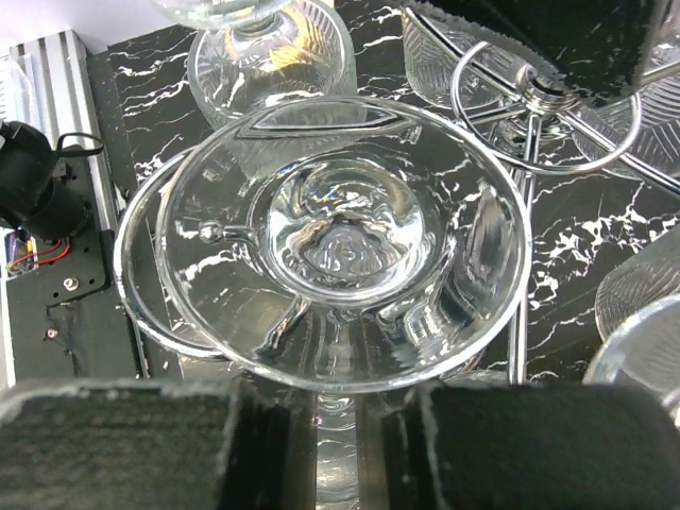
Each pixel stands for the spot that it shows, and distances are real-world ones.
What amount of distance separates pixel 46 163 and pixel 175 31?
30.7cm

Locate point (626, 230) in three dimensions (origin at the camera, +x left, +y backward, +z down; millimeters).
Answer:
(-308, -449, -32)

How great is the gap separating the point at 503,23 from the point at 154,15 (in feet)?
2.186

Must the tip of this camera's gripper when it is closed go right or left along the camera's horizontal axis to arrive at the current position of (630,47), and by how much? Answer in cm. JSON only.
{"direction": "right", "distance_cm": 6.4}

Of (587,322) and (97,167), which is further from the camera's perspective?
(97,167)

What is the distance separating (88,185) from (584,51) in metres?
0.538

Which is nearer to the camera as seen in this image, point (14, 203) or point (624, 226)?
point (14, 203)

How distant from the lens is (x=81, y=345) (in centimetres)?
42.9

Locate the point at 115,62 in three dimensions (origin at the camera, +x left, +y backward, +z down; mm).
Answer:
(317, -570, -273)

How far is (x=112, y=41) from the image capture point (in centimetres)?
62.3

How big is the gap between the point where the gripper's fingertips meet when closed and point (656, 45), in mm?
113

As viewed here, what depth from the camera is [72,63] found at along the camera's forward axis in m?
0.571

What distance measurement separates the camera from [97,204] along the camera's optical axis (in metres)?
0.488

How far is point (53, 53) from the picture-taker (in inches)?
22.80

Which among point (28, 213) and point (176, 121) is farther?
point (176, 121)

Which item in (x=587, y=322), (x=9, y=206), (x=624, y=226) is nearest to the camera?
(x=9, y=206)

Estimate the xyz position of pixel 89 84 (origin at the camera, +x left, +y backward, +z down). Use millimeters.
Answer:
(351, -568, -242)

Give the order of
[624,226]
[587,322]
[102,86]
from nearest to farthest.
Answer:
[587,322] < [624,226] < [102,86]

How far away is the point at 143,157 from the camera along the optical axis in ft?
1.677

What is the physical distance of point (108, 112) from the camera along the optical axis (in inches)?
21.50

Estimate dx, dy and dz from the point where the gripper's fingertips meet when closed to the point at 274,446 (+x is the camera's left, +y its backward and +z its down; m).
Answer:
(0.007, 0.099, 0.003)

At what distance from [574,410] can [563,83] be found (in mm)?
100

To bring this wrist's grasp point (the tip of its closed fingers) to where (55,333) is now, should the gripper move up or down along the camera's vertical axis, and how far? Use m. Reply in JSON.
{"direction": "down", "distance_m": 0.058}

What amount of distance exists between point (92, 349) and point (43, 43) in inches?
18.25

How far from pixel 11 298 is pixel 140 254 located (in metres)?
0.143

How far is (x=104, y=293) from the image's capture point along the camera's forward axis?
1.477ft

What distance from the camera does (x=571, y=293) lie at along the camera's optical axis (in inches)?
16.86
